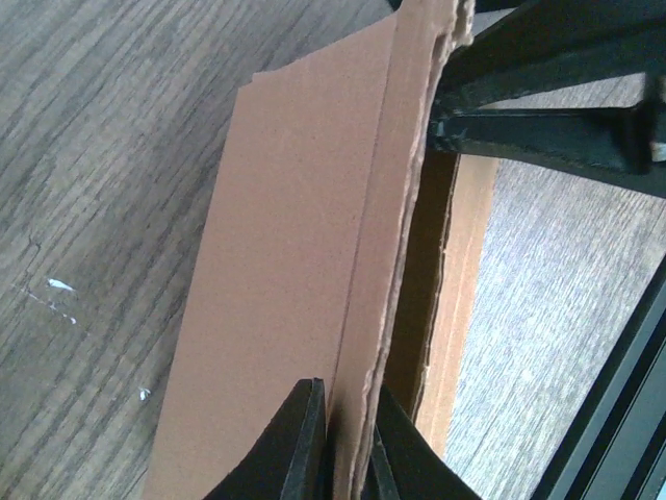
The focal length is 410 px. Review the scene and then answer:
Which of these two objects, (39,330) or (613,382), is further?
(613,382)

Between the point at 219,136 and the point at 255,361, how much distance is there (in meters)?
0.130

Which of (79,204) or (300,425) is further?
(79,204)

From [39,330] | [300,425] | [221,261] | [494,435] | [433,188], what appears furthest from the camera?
[494,435]

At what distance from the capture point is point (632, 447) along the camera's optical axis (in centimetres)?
22.6

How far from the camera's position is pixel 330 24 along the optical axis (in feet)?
0.700

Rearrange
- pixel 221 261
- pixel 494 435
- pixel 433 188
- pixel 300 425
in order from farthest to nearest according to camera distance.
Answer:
1. pixel 494 435
2. pixel 221 261
3. pixel 433 188
4. pixel 300 425

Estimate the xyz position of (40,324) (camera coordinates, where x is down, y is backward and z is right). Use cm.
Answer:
(3.3, -18.7, -13.8)

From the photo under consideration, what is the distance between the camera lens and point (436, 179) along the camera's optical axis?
0.377ft

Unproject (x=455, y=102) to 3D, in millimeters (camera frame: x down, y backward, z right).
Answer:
(-34, -91, 27)

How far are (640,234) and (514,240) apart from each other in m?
0.081

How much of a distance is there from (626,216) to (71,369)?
0.306 metres

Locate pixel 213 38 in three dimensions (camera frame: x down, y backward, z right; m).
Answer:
(-0.109, -0.204, -0.062)

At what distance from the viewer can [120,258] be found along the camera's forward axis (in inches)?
7.60

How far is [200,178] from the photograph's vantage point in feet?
0.657

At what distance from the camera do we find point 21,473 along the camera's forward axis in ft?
0.600

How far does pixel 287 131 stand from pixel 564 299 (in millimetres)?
185

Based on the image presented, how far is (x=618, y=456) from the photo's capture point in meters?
0.224

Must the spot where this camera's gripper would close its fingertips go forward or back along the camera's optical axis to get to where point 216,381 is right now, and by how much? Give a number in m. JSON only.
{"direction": "forward", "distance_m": 0.037}

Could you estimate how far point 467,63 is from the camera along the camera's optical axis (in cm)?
8.5

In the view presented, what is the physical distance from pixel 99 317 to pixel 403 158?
0.177 meters

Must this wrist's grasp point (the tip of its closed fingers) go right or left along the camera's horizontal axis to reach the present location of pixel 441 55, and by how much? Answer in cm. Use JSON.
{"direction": "right", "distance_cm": 1.8}

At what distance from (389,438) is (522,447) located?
0.196 meters

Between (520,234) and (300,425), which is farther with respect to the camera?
(520,234)

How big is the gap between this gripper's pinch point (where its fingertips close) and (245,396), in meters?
0.034

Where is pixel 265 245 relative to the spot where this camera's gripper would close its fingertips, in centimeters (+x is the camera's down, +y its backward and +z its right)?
(-3.7, -2.7, -2.2)

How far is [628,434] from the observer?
0.226m
